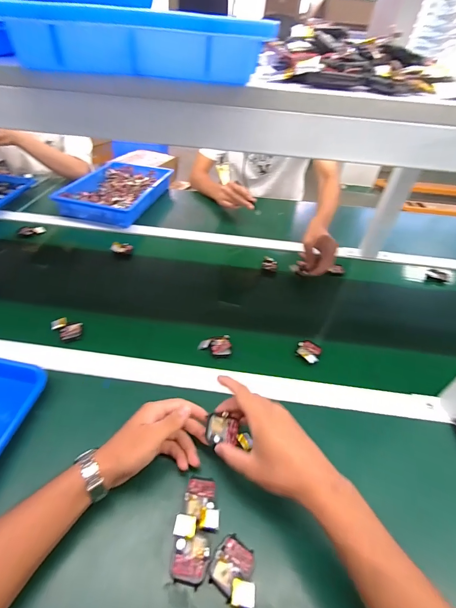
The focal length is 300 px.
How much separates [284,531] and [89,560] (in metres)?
0.213

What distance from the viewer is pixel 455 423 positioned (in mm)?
502

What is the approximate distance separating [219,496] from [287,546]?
0.087m

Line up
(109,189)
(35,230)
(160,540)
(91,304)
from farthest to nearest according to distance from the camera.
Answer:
(91,304), (109,189), (35,230), (160,540)

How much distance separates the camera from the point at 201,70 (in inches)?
8.64

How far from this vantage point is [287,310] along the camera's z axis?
2.818 ft

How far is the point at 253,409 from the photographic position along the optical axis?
14.19 inches

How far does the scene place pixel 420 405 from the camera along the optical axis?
20.67 inches

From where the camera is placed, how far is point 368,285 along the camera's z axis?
2.825 ft

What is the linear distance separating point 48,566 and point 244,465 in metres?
0.222

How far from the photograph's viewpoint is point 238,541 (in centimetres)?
37.4

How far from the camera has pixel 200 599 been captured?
1.126 ft

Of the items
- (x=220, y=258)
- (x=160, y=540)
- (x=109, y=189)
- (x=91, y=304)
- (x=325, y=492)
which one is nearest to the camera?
(x=325, y=492)

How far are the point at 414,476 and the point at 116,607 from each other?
1.281 feet

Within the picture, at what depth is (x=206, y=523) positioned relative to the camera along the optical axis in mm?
370

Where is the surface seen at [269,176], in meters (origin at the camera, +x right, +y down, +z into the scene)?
(0.149, -0.470, 1.058)

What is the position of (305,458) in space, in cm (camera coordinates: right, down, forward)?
(7.6, 15.2, 33.5)

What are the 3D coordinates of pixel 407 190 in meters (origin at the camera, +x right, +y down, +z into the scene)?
(0.398, -0.261, 0.680)

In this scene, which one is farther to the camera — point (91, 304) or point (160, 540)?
point (91, 304)

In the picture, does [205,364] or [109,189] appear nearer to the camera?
[205,364]

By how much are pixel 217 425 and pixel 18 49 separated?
440mm

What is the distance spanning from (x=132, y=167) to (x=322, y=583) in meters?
1.089
